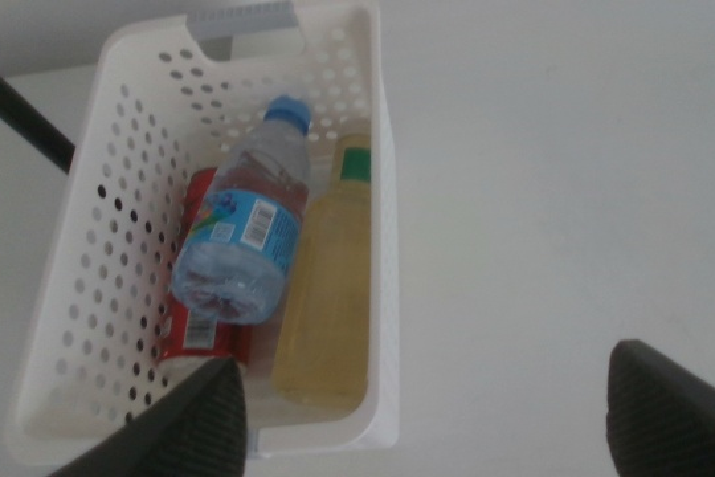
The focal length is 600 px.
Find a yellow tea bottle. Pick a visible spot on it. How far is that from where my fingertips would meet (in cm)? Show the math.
Where the fingertips would meet: at (432, 395), depth ~ 11.9 cm
Yellow tea bottle: at (325, 312), depth ~ 38.2 cm
Forward = object depth - fingertip depth = 38.2 - 11.9 = 26.3 cm
Right of the fingertips ~ -5.9 cm
Down from the fingertips ~ 1.6 cm
Total distance = sqrt(forward**2 + right**2 + down**2) = sqrt(26.3**2 + (-5.9)**2 + 1.6**2) = 27.0 cm
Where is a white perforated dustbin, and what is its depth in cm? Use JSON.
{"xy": [80, 265], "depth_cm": 34.0}
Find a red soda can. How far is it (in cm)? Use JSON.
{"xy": [192, 342], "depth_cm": 38.7}
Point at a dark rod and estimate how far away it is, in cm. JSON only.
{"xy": [27, 119], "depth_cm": 36.9}
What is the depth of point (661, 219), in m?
0.431
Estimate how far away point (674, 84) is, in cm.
47.9
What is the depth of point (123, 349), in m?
0.372
